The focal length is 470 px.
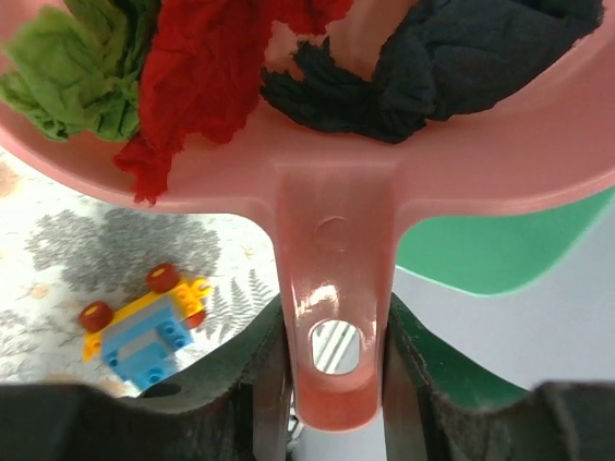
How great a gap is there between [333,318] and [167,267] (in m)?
0.341

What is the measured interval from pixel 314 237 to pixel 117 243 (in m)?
0.353

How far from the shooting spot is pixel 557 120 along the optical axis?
9.5 centimetres

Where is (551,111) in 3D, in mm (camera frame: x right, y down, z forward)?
(52, -25, 97)

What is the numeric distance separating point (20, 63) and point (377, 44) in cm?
6.6

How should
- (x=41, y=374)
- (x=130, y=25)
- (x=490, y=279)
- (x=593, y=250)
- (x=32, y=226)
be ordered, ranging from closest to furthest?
(x=130, y=25) < (x=490, y=279) < (x=593, y=250) < (x=32, y=226) < (x=41, y=374)

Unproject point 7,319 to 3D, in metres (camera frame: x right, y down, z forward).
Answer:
(-0.251, 0.075, 0.408)

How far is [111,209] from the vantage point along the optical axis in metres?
0.402

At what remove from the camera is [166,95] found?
81mm

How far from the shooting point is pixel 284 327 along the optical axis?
0.111m

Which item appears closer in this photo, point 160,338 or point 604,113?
point 604,113

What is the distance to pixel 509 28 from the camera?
0.084m

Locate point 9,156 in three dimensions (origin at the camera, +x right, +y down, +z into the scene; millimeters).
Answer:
(-220, -55, 363)

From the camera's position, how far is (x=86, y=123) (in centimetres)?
8.3

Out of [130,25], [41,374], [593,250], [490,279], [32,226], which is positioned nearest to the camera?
[130,25]

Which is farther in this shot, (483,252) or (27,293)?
(27,293)

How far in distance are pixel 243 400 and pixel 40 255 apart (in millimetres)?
388

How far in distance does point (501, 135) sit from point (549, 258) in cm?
14.8

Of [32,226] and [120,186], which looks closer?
[120,186]

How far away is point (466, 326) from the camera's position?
0.454 metres

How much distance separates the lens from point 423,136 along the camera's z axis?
10.0cm

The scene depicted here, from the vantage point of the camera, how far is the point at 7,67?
8.9 cm

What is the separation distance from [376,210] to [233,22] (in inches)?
1.74
